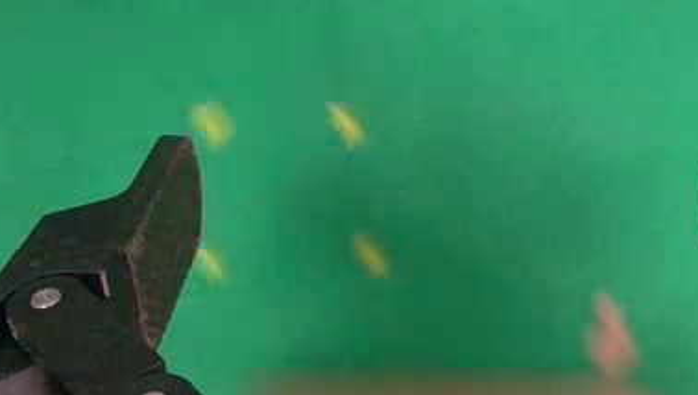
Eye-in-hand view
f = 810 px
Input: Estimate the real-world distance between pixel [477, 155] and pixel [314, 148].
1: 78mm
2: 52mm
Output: 1
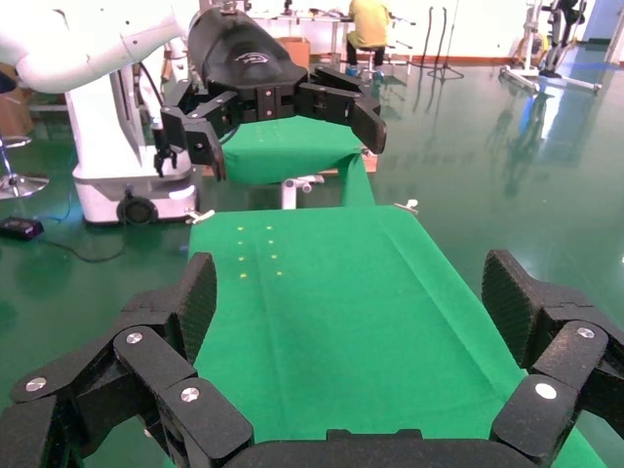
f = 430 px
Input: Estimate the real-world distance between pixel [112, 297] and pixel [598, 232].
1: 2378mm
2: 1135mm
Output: 1
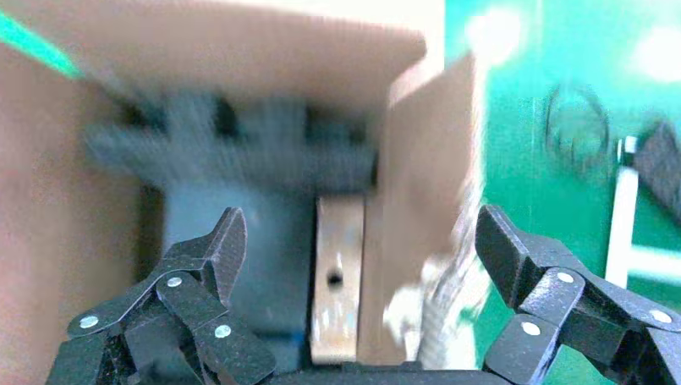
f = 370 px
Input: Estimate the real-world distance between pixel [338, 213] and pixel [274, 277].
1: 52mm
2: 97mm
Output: 2
